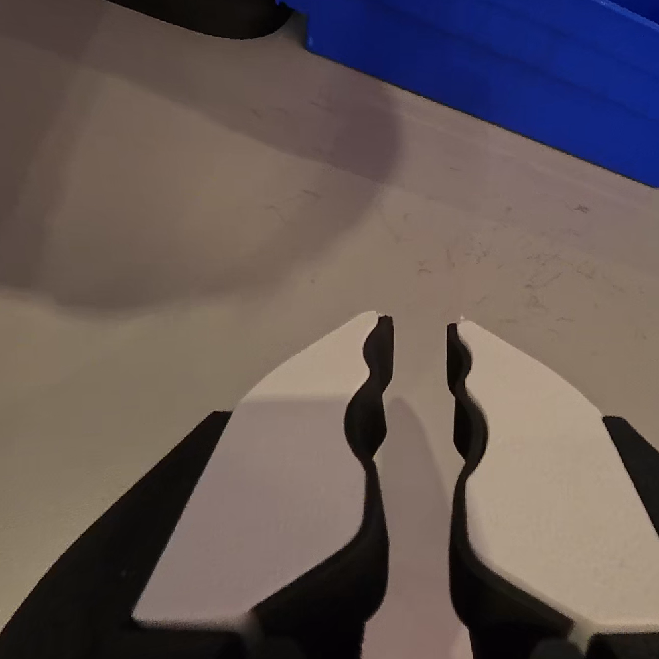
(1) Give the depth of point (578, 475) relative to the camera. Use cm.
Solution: 7.5 cm
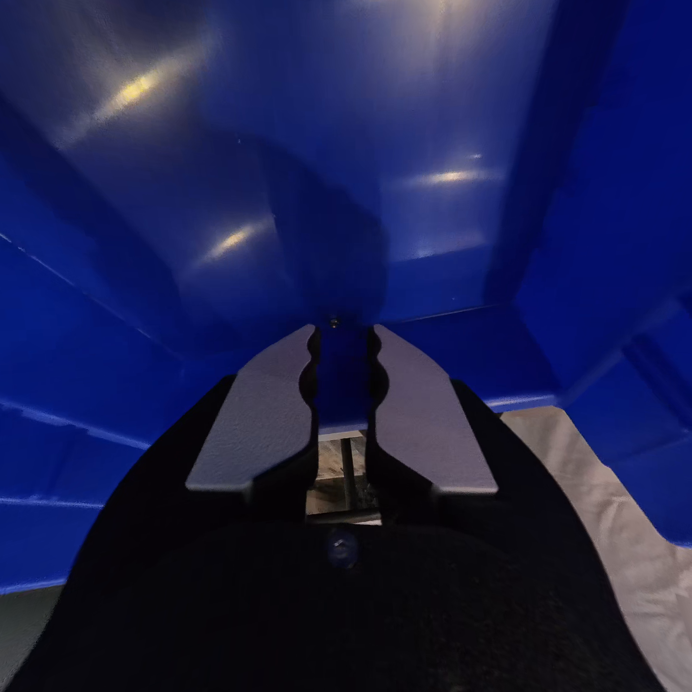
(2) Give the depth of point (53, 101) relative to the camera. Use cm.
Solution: 7.0 cm
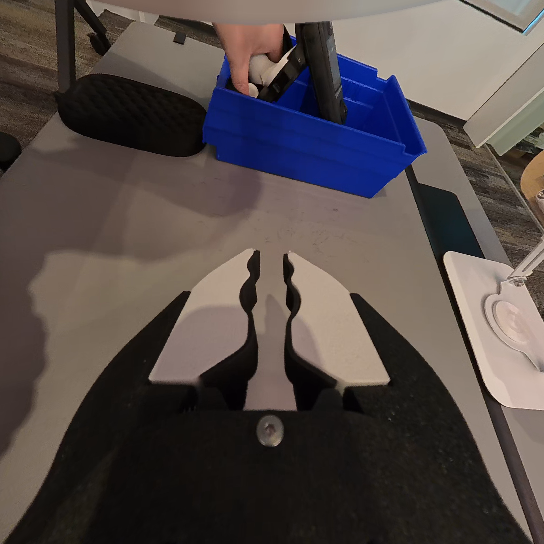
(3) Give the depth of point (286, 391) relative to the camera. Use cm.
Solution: 22.5 cm
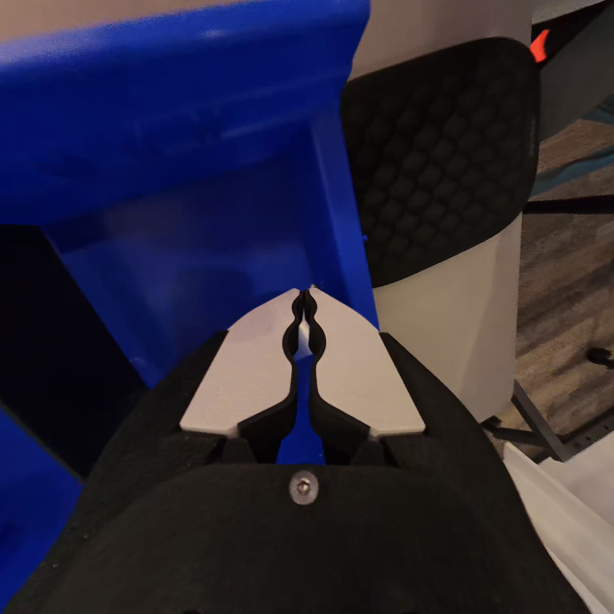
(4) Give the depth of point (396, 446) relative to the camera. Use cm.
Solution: 6.1 cm
